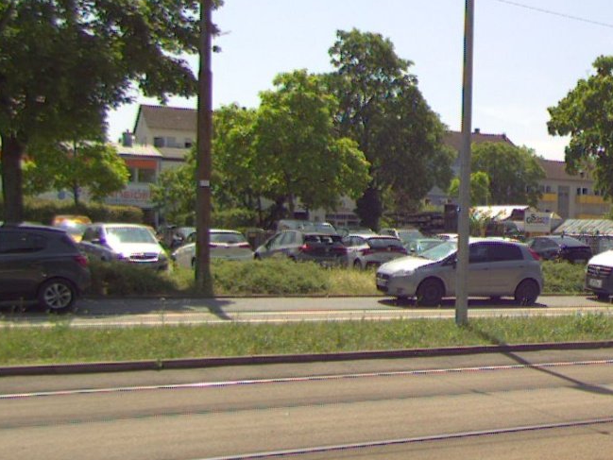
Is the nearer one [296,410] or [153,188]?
[296,410]

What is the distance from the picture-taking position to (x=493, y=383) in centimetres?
901

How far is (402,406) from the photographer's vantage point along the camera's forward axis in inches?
306

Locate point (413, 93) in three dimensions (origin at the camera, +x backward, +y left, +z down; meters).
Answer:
(-59.05, -6.79, -8.30)

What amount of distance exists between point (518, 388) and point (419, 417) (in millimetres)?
1578

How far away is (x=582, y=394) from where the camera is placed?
835 cm

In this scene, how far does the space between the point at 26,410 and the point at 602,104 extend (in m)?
22.9

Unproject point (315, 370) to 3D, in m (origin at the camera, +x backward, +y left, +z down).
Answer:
(-9.69, -0.10, 1.39)

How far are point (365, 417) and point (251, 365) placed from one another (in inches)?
112

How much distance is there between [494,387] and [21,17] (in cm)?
1334

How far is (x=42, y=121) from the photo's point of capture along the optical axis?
20.5 m

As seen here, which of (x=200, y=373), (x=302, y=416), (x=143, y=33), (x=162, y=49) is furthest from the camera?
(x=162, y=49)

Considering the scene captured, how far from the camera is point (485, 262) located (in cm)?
2090

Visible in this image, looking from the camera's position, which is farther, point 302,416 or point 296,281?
point 296,281

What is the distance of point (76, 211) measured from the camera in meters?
41.9

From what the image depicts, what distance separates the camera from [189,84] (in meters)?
23.3

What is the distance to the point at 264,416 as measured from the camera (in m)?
7.47

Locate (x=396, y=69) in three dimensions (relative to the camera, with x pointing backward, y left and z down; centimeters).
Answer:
(-5998, -581, -989)

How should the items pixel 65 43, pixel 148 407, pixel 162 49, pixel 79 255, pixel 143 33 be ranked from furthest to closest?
pixel 162 49
pixel 143 33
pixel 65 43
pixel 79 255
pixel 148 407

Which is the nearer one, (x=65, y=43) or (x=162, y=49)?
(x=65, y=43)

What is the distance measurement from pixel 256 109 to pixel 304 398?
38.5 m

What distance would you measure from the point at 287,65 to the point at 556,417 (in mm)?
42172

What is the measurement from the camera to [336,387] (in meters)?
8.83
